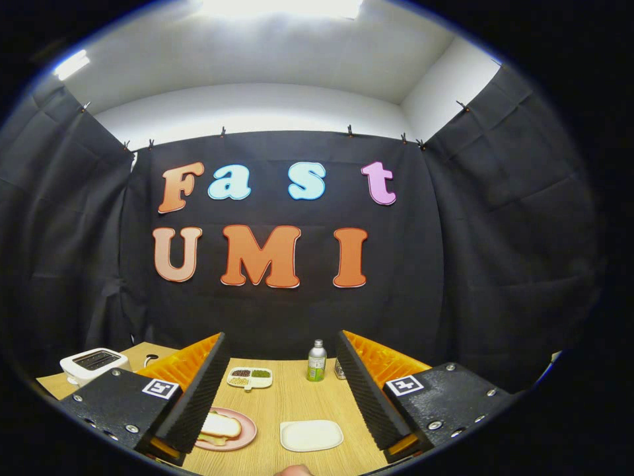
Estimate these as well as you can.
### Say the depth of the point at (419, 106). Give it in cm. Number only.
191.8

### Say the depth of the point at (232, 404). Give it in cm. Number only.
41.0

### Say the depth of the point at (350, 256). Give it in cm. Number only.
103.4

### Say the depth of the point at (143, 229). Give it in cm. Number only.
98.8

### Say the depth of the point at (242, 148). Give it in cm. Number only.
118.0

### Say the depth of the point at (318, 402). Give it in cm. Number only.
46.1

